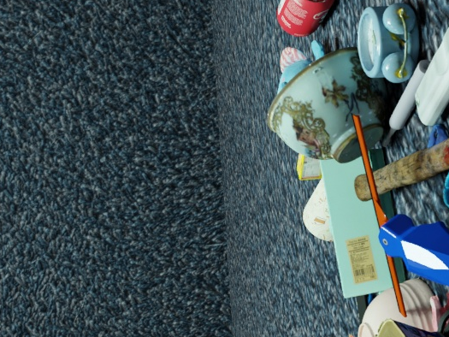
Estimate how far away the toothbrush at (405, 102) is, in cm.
91.8
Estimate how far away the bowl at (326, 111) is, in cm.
98.1
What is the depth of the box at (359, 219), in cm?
102.0
